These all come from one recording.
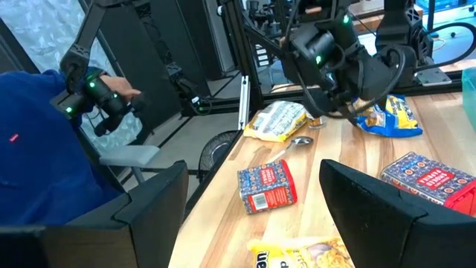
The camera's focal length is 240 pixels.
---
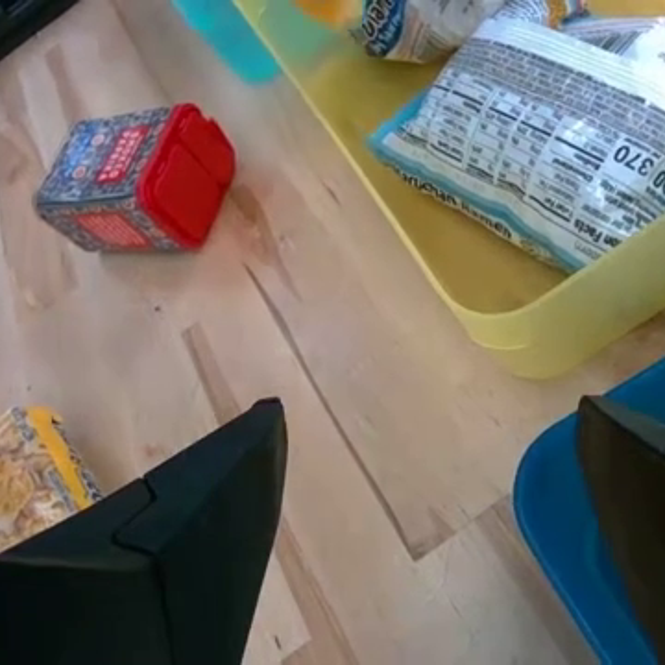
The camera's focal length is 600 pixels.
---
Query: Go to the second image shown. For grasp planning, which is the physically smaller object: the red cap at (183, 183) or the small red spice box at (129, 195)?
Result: the red cap
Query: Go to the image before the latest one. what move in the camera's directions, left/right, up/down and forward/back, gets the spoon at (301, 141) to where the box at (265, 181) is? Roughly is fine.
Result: left: 4 inches, down: 2 inches, back: 5 inches
